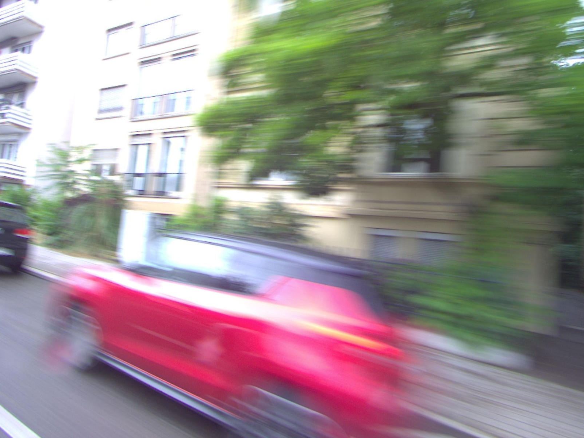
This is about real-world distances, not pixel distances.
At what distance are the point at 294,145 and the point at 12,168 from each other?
1995cm

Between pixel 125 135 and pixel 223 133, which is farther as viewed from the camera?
pixel 125 135

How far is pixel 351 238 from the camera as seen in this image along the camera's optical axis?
366 inches

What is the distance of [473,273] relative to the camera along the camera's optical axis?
247 inches

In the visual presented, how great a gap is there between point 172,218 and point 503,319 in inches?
425

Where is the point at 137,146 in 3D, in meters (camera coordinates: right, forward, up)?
(-6.22, 14.38, 2.79)

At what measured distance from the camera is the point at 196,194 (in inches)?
489

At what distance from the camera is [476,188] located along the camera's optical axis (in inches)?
320

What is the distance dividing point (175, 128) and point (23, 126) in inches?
473

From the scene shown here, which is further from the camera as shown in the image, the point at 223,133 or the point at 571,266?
the point at 571,266

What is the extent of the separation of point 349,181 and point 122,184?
708cm

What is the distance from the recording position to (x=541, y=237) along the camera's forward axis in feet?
27.5

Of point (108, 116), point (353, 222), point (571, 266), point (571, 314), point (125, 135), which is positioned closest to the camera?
point (353, 222)

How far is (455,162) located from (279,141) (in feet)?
16.3

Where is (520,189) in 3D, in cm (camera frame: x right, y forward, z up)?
(356, 575, 43)

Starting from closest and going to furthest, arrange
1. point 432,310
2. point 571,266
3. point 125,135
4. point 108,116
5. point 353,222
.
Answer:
point 432,310, point 353,222, point 125,135, point 108,116, point 571,266

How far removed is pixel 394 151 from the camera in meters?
6.08

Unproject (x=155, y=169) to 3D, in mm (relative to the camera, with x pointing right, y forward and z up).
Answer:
(-5022, 13144, 1753)

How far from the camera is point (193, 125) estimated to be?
629 cm

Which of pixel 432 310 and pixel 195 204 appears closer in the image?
pixel 432 310

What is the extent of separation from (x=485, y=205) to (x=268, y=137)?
3.97 metres

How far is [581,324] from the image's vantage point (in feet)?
31.8

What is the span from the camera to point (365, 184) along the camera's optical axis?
9.30m
